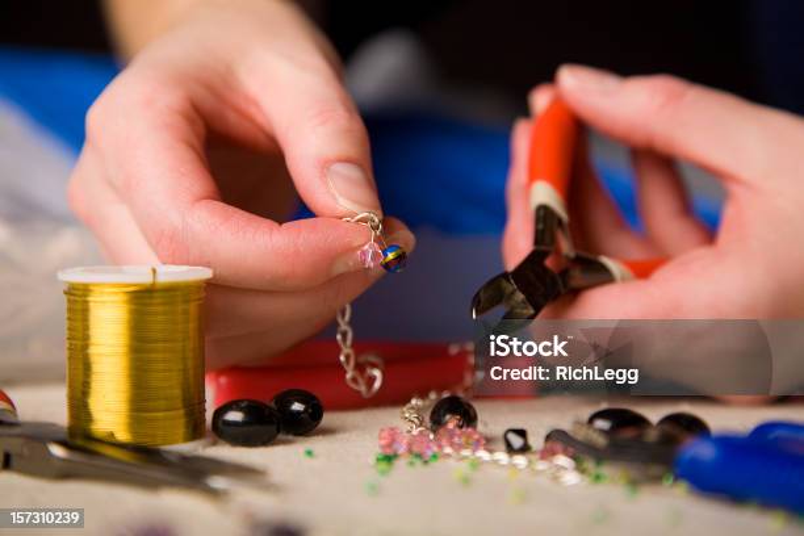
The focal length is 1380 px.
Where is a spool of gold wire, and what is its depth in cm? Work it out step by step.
Pixel: (135, 354)
Opposite edges: (132, 267), (139, 444)
Size in the image = √((139 - 132)² + (444 - 267)²) = 177 px
Physical size ≈ 4.9 cm
Distance = focal length × physical size / size in the image = 1380 × 4.9 / 177 = 38.2 cm
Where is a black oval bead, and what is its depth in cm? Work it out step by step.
Pixel: (246, 423)
Opposite edges: (213, 421), (279, 424)
Size in the image = √((279 - 213)² + (424 - 421)²) = 66 px
Physical size ≈ 1.9 cm
Distance = focal length × physical size / size in the image = 1380 × 1.9 / 66 = 39.7 cm
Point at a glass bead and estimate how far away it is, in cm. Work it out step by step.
Pixel: (619, 422)
Opposite edges: (589, 418), (649, 426)
Size in the image = √((649 - 589)² + (426 - 418)²) = 61 px
Physical size ≈ 1.7 cm
Distance = focal length × physical size / size in the image = 1380 × 1.7 / 61 = 38.5 cm
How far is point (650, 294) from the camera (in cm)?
44.5
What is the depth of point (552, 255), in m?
0.467
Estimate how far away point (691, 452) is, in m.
0.341
